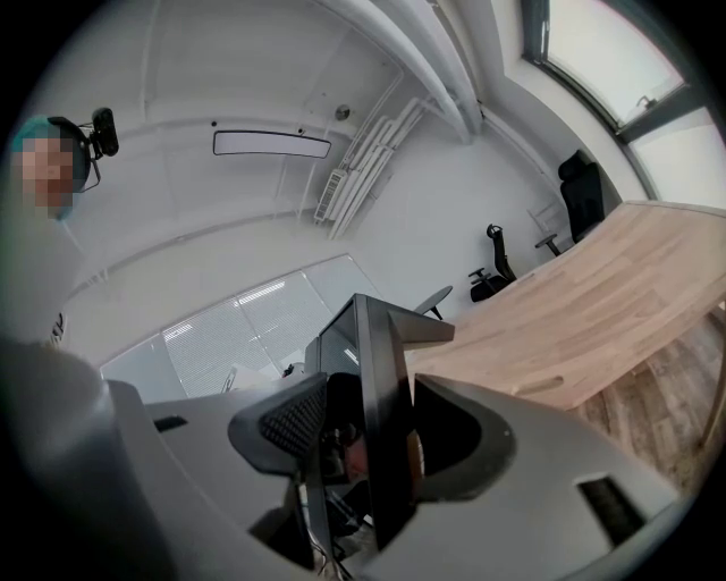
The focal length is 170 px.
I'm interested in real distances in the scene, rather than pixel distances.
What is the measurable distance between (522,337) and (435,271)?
7.858 feet

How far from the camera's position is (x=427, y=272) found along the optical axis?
2.778 meters

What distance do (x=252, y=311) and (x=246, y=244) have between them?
1.151m

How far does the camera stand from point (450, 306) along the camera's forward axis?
269.2 cm

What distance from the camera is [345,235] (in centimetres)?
359.1

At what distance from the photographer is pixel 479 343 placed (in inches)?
23.74

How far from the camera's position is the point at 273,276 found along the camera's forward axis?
8.006 ft

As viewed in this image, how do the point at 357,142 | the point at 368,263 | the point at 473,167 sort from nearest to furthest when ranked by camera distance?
the point at 473,167 < the point at 357,142 < the point at 368,263

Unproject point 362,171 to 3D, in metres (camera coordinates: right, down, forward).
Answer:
(-0.047, -1.795, 2.299)

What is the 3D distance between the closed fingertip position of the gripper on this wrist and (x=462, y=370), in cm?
60.7

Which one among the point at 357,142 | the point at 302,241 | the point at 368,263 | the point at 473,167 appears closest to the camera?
the point at 473,167

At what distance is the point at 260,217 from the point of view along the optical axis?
2569 mm

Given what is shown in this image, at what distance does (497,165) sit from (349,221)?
253.5cm

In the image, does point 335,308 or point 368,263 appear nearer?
point 335,308

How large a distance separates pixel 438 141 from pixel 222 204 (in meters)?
3.243

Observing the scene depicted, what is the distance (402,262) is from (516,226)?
1867 mm

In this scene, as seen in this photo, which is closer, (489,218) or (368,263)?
(489,218)

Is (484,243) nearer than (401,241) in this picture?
Yes

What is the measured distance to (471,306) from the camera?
2.468 m

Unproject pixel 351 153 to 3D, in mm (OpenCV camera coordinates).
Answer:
(-222, -2105, 2231)

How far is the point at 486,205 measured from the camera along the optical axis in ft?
6.225

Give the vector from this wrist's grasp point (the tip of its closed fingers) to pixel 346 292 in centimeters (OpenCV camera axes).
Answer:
(-32.3, -2.4, 286.1)

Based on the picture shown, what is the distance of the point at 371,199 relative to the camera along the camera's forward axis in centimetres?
297.3

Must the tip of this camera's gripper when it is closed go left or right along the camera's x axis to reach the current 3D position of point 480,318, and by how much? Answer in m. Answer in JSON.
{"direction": "right", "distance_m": 0.594}

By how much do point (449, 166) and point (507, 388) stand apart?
2.738 m

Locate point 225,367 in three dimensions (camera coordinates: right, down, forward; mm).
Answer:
(-1639, 895, 1581)

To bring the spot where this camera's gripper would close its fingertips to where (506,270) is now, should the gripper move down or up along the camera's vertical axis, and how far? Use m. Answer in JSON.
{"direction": "up", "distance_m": 0.286}
